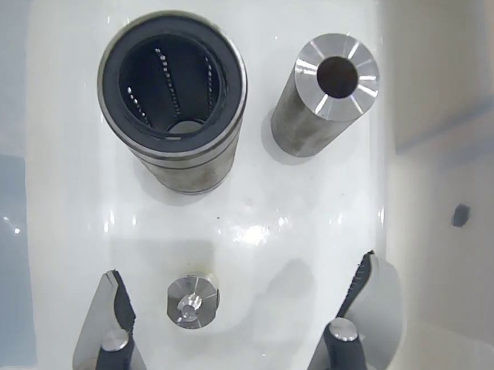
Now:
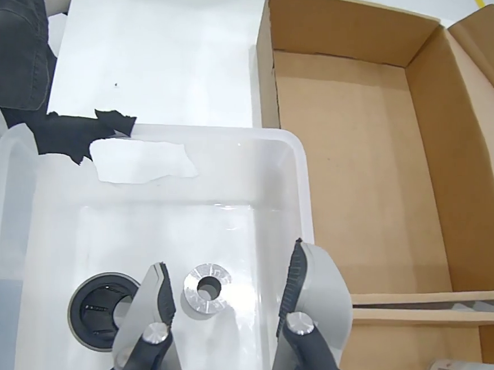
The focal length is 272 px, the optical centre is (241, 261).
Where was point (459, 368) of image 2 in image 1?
out of view
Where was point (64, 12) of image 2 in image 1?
out of view
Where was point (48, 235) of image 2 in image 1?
[55, 27]
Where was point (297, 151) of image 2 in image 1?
out of view
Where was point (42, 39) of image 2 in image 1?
out of view
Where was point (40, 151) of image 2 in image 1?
out of view
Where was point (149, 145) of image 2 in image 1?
out of view
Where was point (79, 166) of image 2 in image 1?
out of view
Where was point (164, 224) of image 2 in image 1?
[235, 10]
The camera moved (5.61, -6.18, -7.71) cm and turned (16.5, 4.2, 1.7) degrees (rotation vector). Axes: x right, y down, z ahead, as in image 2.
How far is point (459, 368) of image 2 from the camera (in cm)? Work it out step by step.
In image 1: out of view, so can't triangulate
Depth by eye: about 23.1 cm
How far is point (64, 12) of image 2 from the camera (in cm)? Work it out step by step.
In image 1: out of view, so can't triangulate
Depth by eye: about 41.2 cm
